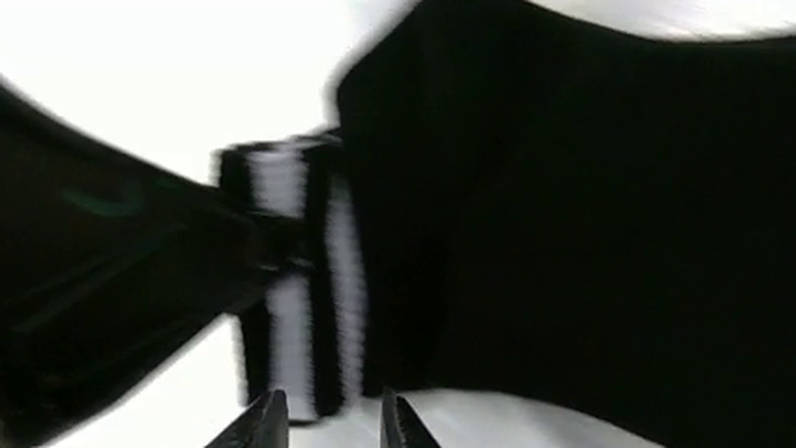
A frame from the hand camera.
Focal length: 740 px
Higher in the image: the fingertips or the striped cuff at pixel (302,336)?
the striped cuff at pixel (302,336)

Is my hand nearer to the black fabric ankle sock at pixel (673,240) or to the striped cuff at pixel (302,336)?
striped cuff

